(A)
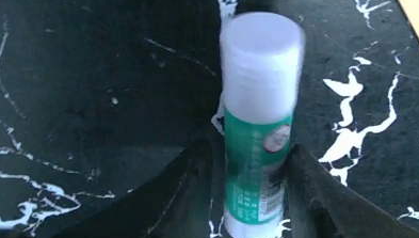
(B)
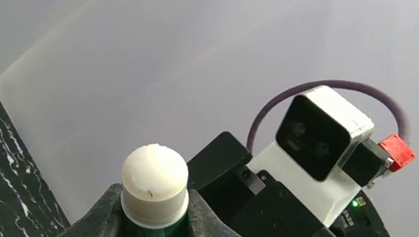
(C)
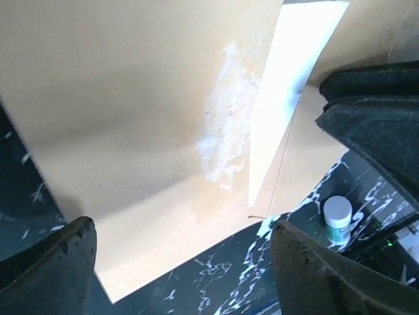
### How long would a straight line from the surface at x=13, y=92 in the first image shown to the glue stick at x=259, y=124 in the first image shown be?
~0.073 meters

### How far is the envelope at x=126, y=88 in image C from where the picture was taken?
0.120 meters or so.

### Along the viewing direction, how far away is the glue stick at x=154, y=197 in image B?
The camera is 0.100 meters from the glue stick at x=154, y=197 in image B.

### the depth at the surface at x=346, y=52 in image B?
The surface at x=346, y=52 in image B sits about 0.757 meters away.

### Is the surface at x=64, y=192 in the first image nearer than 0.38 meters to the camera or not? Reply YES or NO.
YES

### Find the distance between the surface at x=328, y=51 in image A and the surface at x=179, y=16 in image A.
~0.045 meters

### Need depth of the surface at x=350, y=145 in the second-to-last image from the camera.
0.224 meters or so.

